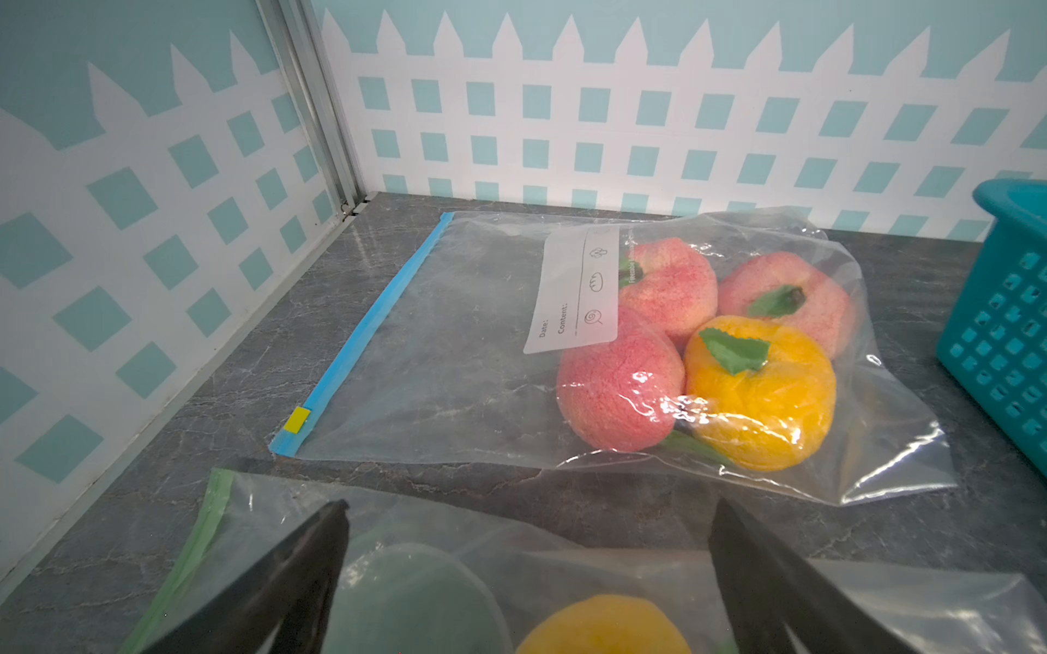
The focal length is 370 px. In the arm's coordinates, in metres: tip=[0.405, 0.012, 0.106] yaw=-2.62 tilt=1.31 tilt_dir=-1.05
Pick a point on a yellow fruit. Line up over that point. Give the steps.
Yellow fruit: at (600, 628)
Where the gripper would land: (530, 615)
Offset right in the image ≈ 0.023 m
Offset up in the image ≈ -0.012 m
Image right, in the arm's axes = (cos(yaw), sin(yaw)) = (cos(-2.62), sin(-2.62)) = (-0.867, -0.498)
Image up, in the arm's axes = (-sin(yaw), cos(yaw)) = (0.498, -0.867)
Move = offset right · image right + offset up · image up = 0.023 · (-0.867, -0.498) + (-0.012) · (0.498, -0.867) = (-0.026, -0.001) m
Target = tip + move = (0.405, 0.012) + (-0.026, -0.001) = (0.379, 0.011) m
Length of the move = √((-0.026)² + (-0.001)²) = 0.026 m
Lined up before moving (within 0.02 m)? 0.026 ≥ 0.02, so no
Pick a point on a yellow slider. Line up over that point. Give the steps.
Yellow slider: at (297, 421)
Where the gripper would land: (530, 615)
Offset right in the image ≈ -0.137 m
Offset up in the image ≈ 0.086 m
Image right, in the arm's axes = (cos(yaw), sin(yaw)) = (cos(-2.62), sin(-2.62)) = (-0.867, -0.498)
Image up, in the arm's axes = (-sin(yaw), cos(yaw)) = (0.498, -0.867)
Move = offset right · image right + offset up · image up = -0.137 · (-0.867, -0.498) + 0.086 · (0.498, -0.867) = (0.162, -0.006) m
Target = tip + move = (0.405, 0.012) + (0.162, -0.006) = (0.567, 0.006) m
Length of the move = √(0.162² + (-0.006)²) = 0.162 m
Lined up before moving (within 0.02 m)? 0.162 ≥ 0.02, so no
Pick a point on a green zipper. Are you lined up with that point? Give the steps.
Green zipper: at (192, 555)
Where the gripper would land: (530, 615)
Offset right in the image ≈ -0.160 m
Offset up in the image ≈ 0.022 m
Image right, in the arm's axes = (cos(yaw), sin(yaw)) = (cos(-2.62), sin(-2.62)) = (-0.867, -0.498)
Image up, in the arm's axes = (-sin(yaw), cos(yaw)) = (0.498, -0.867)
Move = offset right · image right + offset up · image up = -0.160 · (-0.867, -0.498) + 0.022 · (0.498, -0.867) = (0.150, 0.061) m
Target = tip + move = (0.405, 0.012) + (0.150, 0.061) = (0.555, 0.073) m
Length of the move = √(0.150² + 0.061²) = 0.162 m
Lined up (within 0.02 m)? 0.162 ≥ 0.02, so no
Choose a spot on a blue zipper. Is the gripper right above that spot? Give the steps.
Blue zipper: at (363, 335)
Where the gripper would land: (530, 615)
Offset right in the image ≈ -0.120 m
Offset up in the image ≈ 0.153 m
Image right, in the arm's axes = (cos(yaw), sin(yaw)) = (cos(-2.62), sin(-2.62)) = (-0.867, -0.498)
Image up, in the arm's axes = (-sin(yaw), cos(yaw)) = (0.498, -0.867)
Move = offset right · image right + offset up · image up = -0.120 · (-0.867, -0.498) + 0.153 · (0.498, -0.867) = (0.180, -0.073) m
Target = tip + move = (0.405, 0.012) + (0.180, -0.073) = (0.585, -0.061) m
Length of the move = √(0.180² + (-0.073)²) = 0.194 m
Lined up (within 0.02 m)? 0.194 ≥ 0.02, so no
